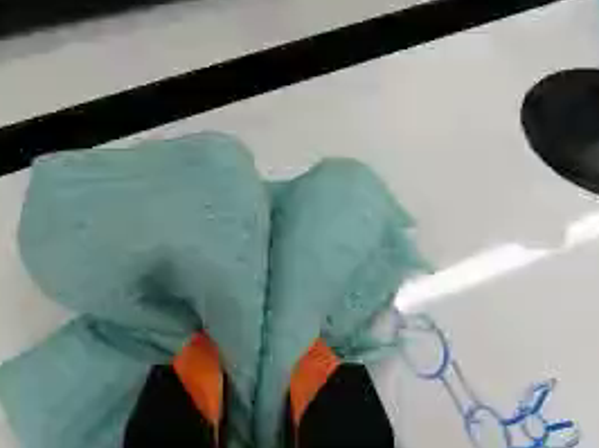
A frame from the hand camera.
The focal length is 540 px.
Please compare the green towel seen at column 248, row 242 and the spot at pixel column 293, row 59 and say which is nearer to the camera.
The green towel seen at column 248, row 242.
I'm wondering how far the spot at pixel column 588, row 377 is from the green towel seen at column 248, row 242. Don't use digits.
Sixteen centimetres.
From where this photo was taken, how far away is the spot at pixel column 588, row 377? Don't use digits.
Twenty-two centimetres.
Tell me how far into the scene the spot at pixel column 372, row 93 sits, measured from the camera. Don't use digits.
Thirty centimetres.
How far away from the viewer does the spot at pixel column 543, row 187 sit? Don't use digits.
Twenty-seven centimetres.
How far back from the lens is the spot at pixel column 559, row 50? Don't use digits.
Thirty-two centimetres.
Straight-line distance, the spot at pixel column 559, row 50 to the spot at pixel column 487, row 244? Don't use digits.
Fifteen centimetres.
